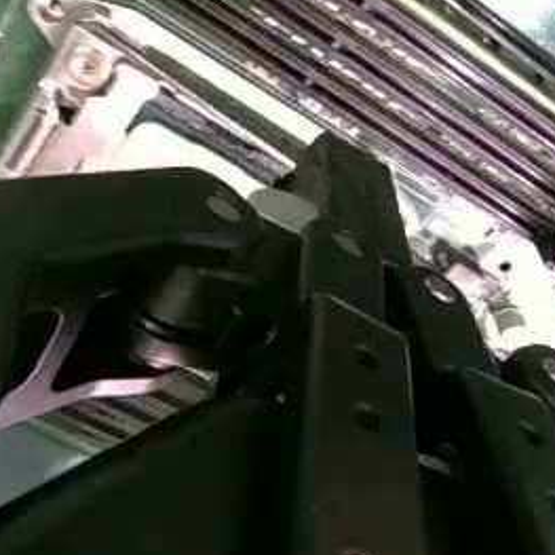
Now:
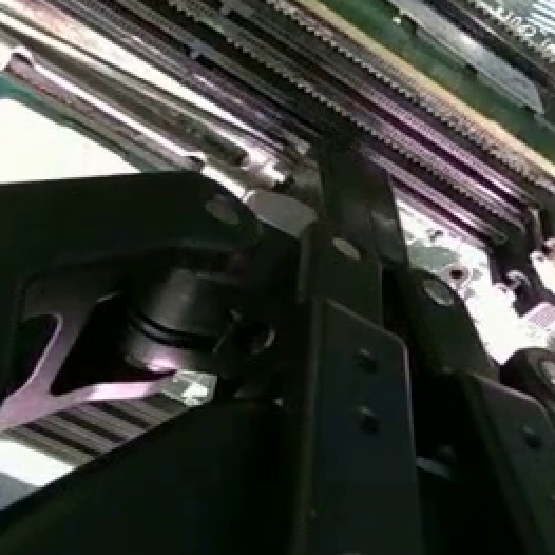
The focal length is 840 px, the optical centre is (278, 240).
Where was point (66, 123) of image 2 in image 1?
[195, 144]
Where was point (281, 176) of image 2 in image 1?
hidden
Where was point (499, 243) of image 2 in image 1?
[543, 232]
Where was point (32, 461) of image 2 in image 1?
hidden
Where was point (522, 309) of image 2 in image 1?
out of view
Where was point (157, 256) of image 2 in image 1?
on the gripper
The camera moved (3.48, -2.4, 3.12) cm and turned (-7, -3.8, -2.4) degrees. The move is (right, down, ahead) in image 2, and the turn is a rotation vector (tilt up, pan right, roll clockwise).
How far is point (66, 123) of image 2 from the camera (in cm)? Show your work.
In image 1: (195, 144)
Lens distortion: small
Corrected for the turn = (195, 144) rotated by (7, 3.8, 2.4) degrees = (256, 36)
Disparity in x = 256 - 66 = 190 px
Pixels from centre = 256 - 278 = -22 px
Depth = (focal length × move right - pixels from centre × move ahead) / disparity = (840 × 3.48 - (-22) × 3.12) / 190 = (2923.2 - (-68.64)) / 190 = 2991.84 / 190 = 15.7 cm
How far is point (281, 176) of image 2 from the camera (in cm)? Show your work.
In image 1: hidden, so can't triangulate
Depth by eye ≈ 16.4 cm
